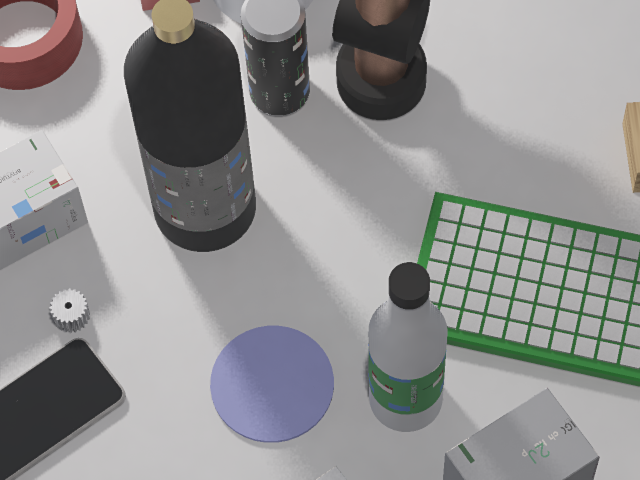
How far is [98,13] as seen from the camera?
189.2 cm

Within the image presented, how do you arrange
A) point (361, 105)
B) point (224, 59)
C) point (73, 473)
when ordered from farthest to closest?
point (361, 105) → point (73, 473) → point (224, 59)

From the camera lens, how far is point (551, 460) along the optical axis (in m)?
1.535

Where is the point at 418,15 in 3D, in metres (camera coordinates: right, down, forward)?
(0.080, -0.183, 1.730)

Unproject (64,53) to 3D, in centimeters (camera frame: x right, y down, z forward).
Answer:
(-22.2, -16.2, 184.4)

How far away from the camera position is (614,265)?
69.20 inches

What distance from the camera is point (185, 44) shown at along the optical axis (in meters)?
1.539

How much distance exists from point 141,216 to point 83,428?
0.198m

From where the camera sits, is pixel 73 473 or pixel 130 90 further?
pixel 73 473

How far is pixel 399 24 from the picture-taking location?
5.654 feet

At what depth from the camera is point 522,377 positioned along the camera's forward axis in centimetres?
173.2

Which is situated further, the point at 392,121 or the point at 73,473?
the point at 392,121

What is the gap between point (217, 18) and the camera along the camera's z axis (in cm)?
188.6

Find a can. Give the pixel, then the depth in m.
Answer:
(276,54), 1.743 m

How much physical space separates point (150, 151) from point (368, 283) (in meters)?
0.237

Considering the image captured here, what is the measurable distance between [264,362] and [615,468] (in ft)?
0.974

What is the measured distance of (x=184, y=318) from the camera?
1763 millimetres

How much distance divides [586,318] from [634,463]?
12.5cm
